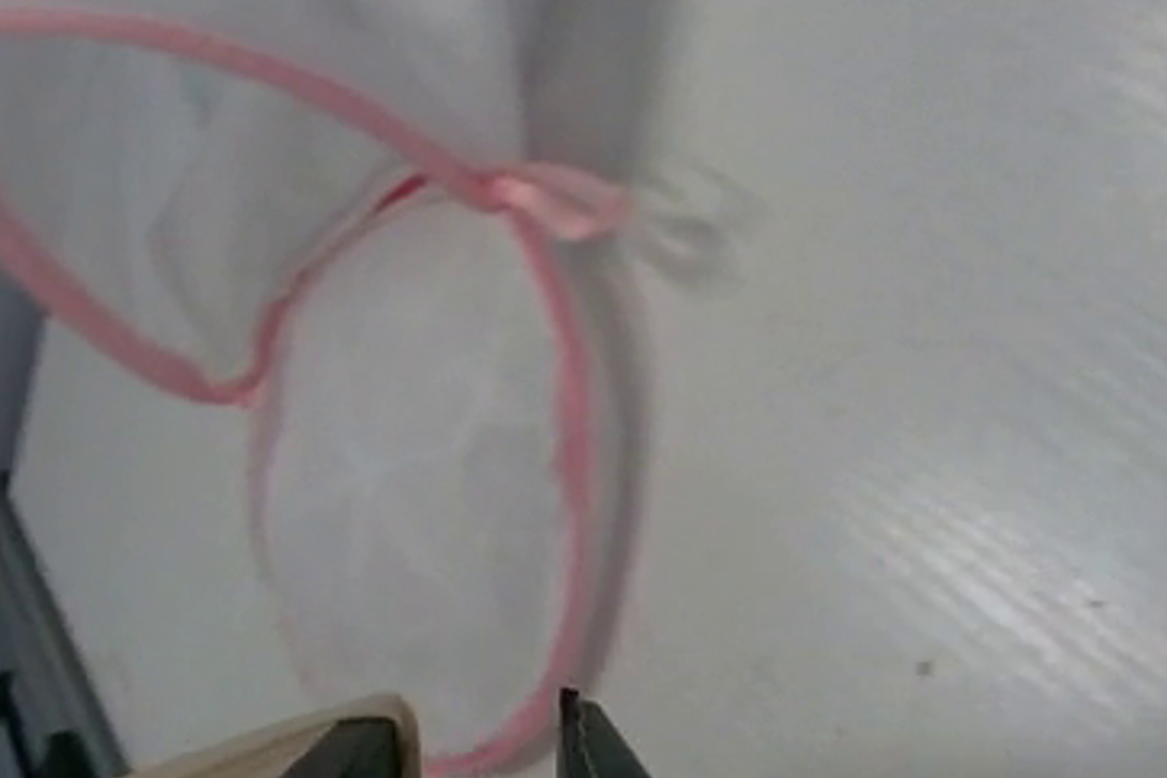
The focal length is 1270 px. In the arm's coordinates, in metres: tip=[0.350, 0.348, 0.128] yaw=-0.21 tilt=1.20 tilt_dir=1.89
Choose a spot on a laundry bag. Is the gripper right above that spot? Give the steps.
Laundry bag: at (200, 49)
Where the gripper would land: (1015, 697)
Offset right in the picture ≈ -0.121 m
Offset up in the picture ≈ 0.133 m
Picture right, in the arm's axes = (cos(yaw), sin(yaw)) = (cos(-0.21), sin(-0.21)) = (0.978, -0.208)
Picture up, in the arm's axes = (-sin(yaw), cos(yaw)) = (0.208, 0.978)
Move = offset right × picture right + offset up × picture up = -0.121 × (0.978, -0.208) + 0.133 × (0.208, 0.978) = (-0.091, 0.155) m
Target = tip + move = (0.350, 0.348) + (-0.091, 0.155) = (0.259, 0.503) m
Length of the move = √((-0.091)² + 0.155²) = 0.180 m
Lined up (within 0.02 m)? 0.180 ≥ 0.02, so no
